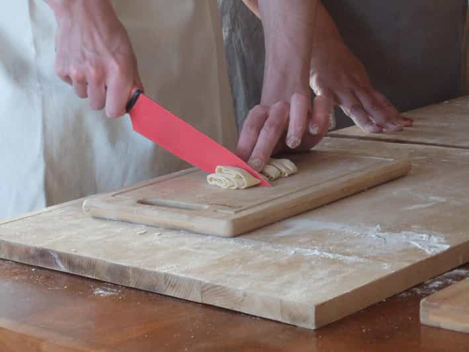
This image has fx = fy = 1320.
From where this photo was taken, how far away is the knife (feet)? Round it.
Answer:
Roughly 5 ft.
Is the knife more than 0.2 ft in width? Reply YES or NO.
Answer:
NO.
